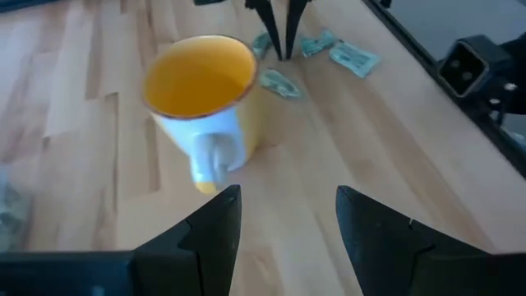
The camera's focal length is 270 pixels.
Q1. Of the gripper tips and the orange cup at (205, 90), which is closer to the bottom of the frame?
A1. the gripper tips

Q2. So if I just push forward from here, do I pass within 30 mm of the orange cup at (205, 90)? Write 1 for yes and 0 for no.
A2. 0

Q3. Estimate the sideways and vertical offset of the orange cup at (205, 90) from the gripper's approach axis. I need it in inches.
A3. left 2.5 in, then up 1.0 in

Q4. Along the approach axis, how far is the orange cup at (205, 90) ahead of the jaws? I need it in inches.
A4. 5.7 in

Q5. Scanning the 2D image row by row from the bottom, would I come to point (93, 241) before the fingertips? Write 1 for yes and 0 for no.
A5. 1

